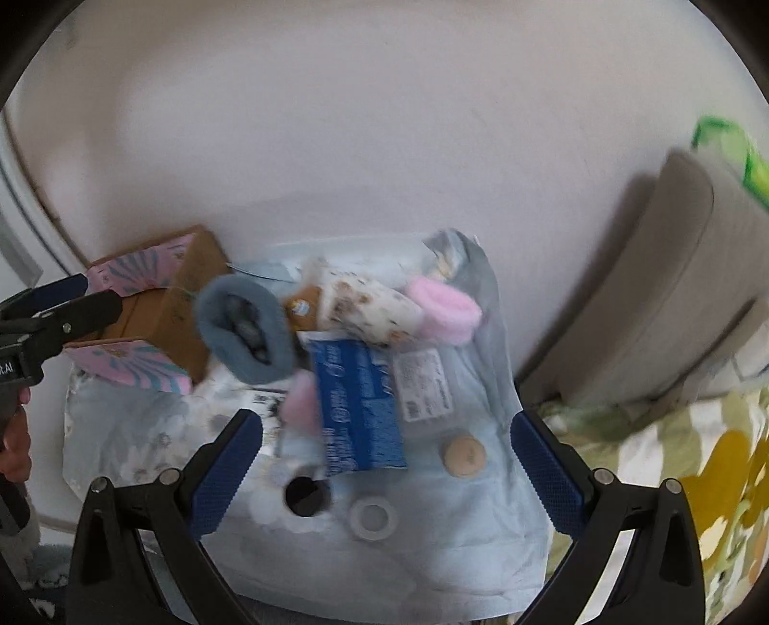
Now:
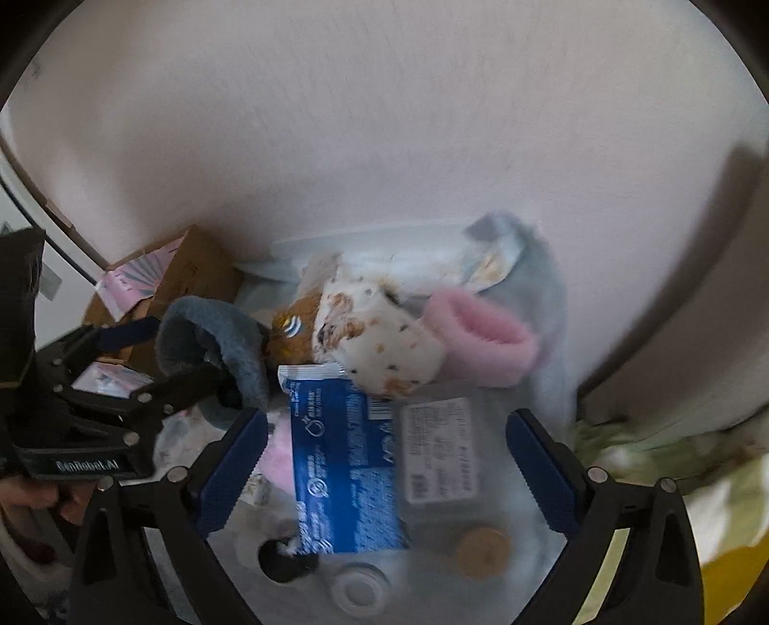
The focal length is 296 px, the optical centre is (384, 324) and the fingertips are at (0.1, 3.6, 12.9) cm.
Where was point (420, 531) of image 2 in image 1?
[416, 442]
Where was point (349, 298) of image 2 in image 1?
[348, 284]
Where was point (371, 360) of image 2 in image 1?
[379, 317]
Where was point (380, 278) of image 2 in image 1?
[363, 274]
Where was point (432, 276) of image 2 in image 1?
[399, 275]
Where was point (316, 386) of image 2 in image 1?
[332, 343]
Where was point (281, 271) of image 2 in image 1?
[272, 271]
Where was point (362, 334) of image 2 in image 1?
[371, 301]
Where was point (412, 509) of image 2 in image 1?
[409, 426]
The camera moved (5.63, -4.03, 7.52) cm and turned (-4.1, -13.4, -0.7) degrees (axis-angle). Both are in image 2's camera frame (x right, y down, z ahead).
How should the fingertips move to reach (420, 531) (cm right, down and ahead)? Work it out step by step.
In image 1: (416, 442)
Lens distortion: too large to triangulate
Depth ~ 15.6 cm
Right of the camera ~ 2.3 cm
Down from the camera ~ 13.3 cm
Offset = (right, down, depth) - fingertips = (2.3, 13.3, 15.6) - (0.1, 3.6, 12.9) = (2.2, 9.7, 2.7) cm
Is that point where the fingertips would close? no
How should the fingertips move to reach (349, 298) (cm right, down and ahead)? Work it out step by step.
In image 1: (348, 284)
Lens distortion: small
Corrected for the turn = (348, 284) rotated by (4.1, 13.4, 0.7) degrees = (418, 262)
Shift in x = 418 - 349 = 69 px
Pixels from centre = 418 - 384 = 34 px
Depth = (focal length * move right - pixels from centre * move ahead) / shift = (296 * 5.63 - 34 * 7.52) / 69 = (1666.48 - 255.68) / 69 = 1410.8 / 69 = 20.4 cm
Right of the camera = (x - centre x) * depth / focal length = (349 - 384) * 20.4 / 296 = -2.4 cm
Down from the camera = (y - centre y) * depth / focal length = (298 - 324) * 20.4 / 296 = -1.8 cm
Offset = (right, down, depth) - fingertips = (-2.4, -1.8, 20.4) - (0.1, 3.6, 12.9) = (-2.5, -5.4, 7.5) cm
Is that point where the fingertips would close? no
